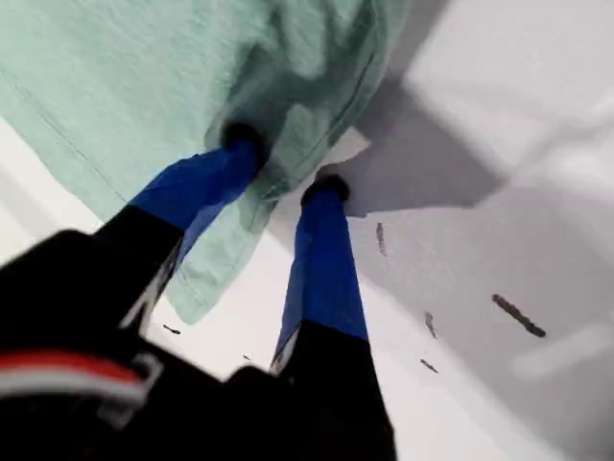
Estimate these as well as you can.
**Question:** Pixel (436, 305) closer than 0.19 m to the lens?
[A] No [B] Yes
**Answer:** [B] Yes

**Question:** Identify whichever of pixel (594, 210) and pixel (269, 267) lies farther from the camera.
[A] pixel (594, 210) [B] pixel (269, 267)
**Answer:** [B] pixel (269, 267)

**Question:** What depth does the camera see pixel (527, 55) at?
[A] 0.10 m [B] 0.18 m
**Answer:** [A] 0.10 m

